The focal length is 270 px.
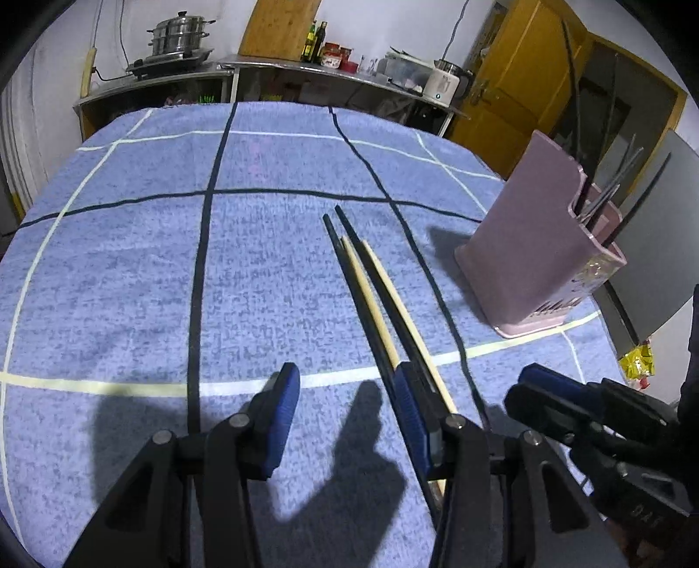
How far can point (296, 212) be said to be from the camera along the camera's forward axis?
0.662 feet

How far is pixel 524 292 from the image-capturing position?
16.6 centimetres

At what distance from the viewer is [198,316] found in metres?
0.132

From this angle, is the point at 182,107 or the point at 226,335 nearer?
the point at 226,335

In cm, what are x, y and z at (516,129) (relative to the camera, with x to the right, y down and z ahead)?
(107.9, -107.9, 118.6)

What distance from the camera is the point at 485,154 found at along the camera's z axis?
4.391 feet

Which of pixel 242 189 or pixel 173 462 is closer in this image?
pixel 173 462

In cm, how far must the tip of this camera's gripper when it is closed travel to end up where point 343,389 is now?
1.1

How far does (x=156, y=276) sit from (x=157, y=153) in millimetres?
188

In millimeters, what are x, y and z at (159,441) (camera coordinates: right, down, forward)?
(-57, 43, 59)

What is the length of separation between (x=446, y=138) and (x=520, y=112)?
22.73 inches

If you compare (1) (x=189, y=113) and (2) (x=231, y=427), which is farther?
(1) (x=189, y=113)

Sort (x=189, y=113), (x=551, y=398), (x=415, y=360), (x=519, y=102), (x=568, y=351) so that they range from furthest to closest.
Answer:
1. (x=519, y=102)
2. (x=189, y=113)
3. (x=568, y=351)
4. (x=415, y=360)
5. (x=551, y=398)

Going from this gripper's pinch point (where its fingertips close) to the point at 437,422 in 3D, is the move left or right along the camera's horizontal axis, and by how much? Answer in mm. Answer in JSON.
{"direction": "right", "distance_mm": 29}

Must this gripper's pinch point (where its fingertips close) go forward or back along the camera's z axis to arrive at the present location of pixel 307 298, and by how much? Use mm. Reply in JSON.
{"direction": "forward", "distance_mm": 29}

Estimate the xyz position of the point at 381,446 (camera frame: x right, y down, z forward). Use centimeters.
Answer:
(1.8, 7.3, 12.0)

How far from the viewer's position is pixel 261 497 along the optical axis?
0.091 meters

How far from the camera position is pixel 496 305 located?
19.1 cm

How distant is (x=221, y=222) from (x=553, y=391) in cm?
23.7

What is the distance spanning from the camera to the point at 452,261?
221mm

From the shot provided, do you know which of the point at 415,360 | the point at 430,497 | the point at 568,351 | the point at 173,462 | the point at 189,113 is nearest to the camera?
the point at 173,462

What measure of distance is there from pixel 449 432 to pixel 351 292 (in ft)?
0.370

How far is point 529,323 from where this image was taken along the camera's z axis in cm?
19.2

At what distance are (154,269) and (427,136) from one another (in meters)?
0.511

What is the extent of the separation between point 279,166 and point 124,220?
0.510ft

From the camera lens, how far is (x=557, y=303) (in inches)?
6.91

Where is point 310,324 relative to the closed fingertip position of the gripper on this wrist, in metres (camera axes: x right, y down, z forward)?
(-0.020, -0.021, 0.020)
